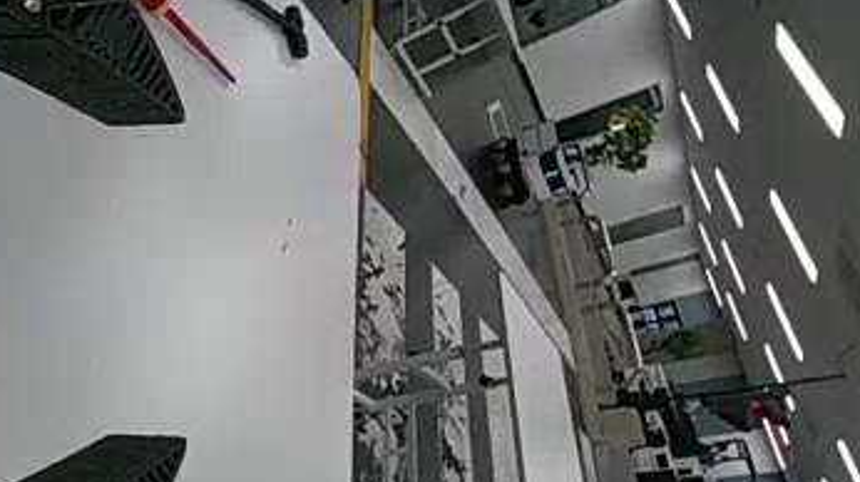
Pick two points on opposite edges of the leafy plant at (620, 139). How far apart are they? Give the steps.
Actual size: about 80.2 cm
Opposite edges: (614, 163), (628, 108)
Size in the image = sqrt((628 - 614)^2 + (163 - 108)^2) = 57 px
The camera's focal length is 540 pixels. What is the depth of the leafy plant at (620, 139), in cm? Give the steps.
Depth = focal length * actual size / size in the image = 540 * 80.2 / 57 = 759.8 cm
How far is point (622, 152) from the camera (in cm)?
788.0
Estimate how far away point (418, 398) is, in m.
1.880
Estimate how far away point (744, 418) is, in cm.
565.2
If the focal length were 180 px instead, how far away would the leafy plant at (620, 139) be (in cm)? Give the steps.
Depth = focal length * actual size / size in the image = 180 * 80.2 / 57 = 253.3 cm
